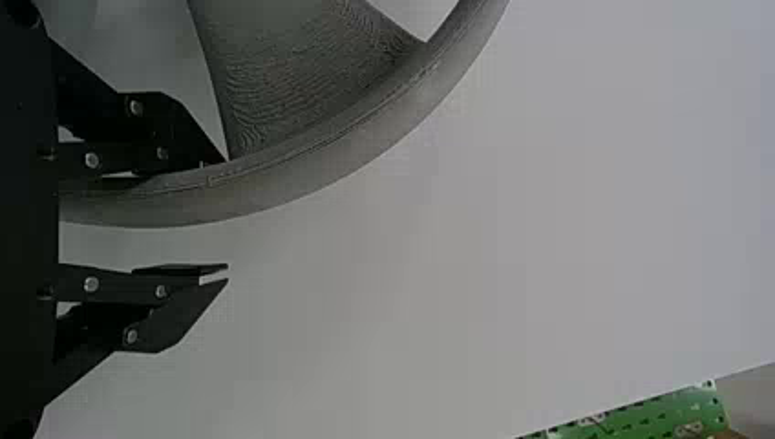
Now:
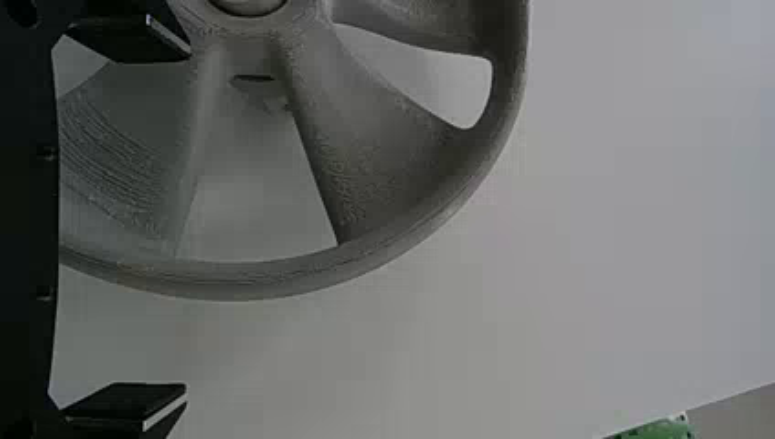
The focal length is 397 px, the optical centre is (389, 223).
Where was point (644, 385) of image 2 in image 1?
[675, 344]
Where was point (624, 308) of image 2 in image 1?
[653, 252]
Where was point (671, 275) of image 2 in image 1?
[715, 211]
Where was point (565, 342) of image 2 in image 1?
[578, 293]
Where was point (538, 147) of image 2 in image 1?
[548, 53]
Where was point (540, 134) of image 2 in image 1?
[551, 37]
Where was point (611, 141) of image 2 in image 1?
[643, 44]
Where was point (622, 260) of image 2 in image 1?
[652, 193]
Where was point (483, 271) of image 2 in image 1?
[477, 208]
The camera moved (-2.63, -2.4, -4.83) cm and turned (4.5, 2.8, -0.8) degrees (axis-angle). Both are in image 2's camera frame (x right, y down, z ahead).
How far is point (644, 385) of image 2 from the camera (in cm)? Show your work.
In image 1: (675, 344)
Lens distortion: small
Without the rotation = (675, 344) rotated by (-4.5, -2.8, 0.8) degrees = (652, 378)
Disparity in x = 652 - 644 = 8 px, too small to triangulate
Estimated depth ~ 27.1 cm
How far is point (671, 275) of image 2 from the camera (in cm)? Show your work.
In image 1: (715, 211)
Lens distortion: small
Without the rotation = (715, 211) rotated by (-4.5, -2.8, 0.8) degrees = (684, 246)
Disparity in y = 246 - 275 = -29 px
Pixels from centre = 246 - 223 = 23 px
Depth = (focal length * move down - pixels from centre * move ahead) / disparity = (397 * (-2.4) - 23 * (-4.83)) / (-29) = (-952.8 - (-111.09)) / (-29) = -841.71 / (-29) = 29.0 cm
